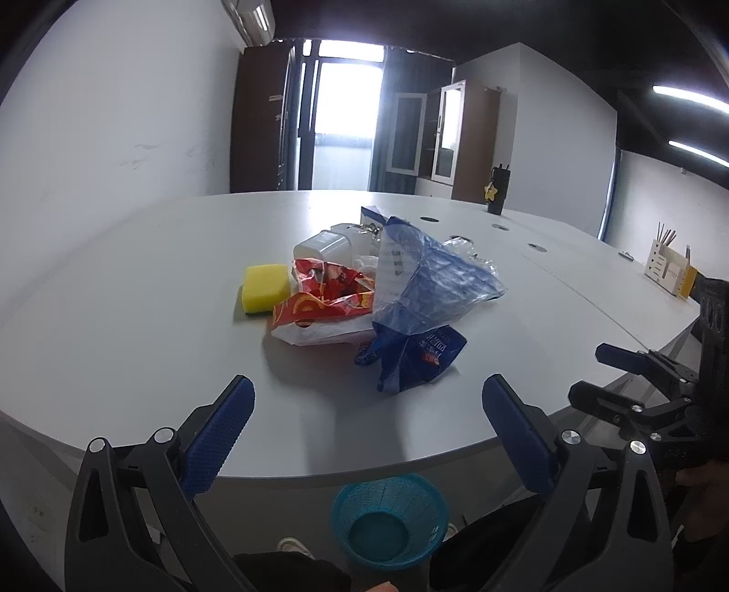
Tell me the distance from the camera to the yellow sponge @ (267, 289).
11.9 inches
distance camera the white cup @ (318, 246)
13.7 inches
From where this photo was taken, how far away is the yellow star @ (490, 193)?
42.1 inches
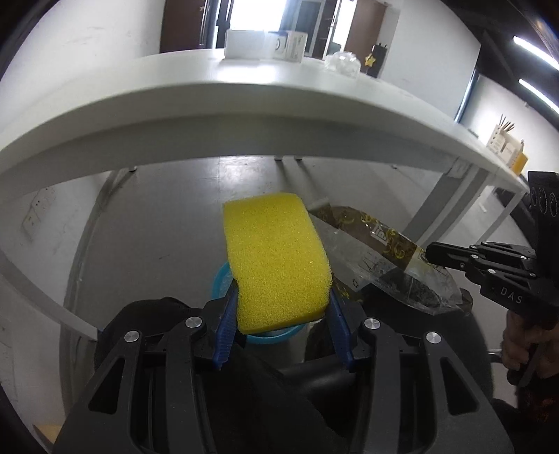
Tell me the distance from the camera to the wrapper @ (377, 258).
6.8 inches
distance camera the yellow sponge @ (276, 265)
4.5 inches
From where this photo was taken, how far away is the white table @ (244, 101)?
4.4 inches
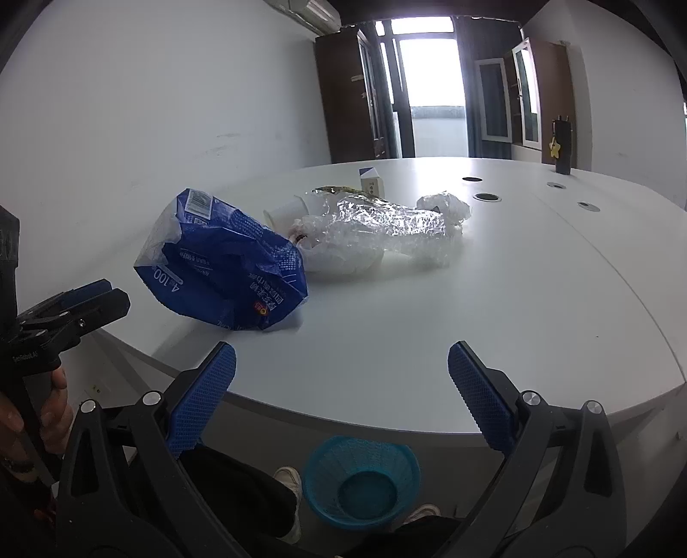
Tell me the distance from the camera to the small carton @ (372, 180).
15.5 inches
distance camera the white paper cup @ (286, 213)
14.7 inches
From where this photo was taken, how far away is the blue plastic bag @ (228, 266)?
8.0 inches
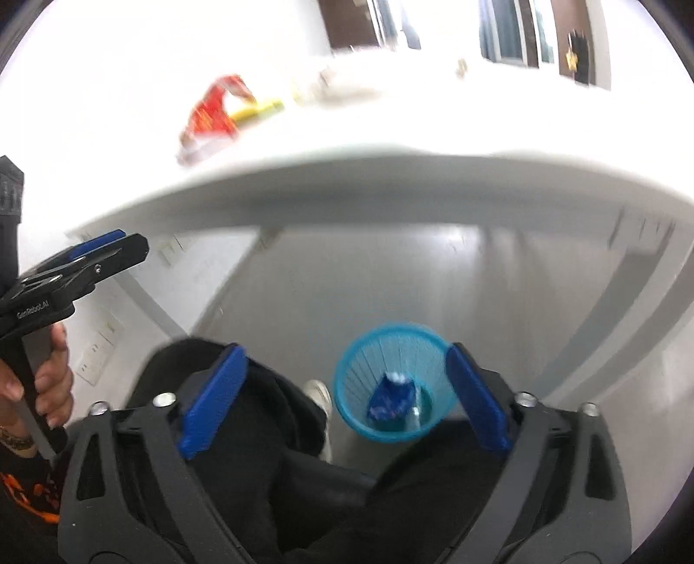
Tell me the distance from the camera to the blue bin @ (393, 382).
24.2 inches
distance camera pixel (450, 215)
5.3 inches
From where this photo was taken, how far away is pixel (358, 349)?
23.1 inches
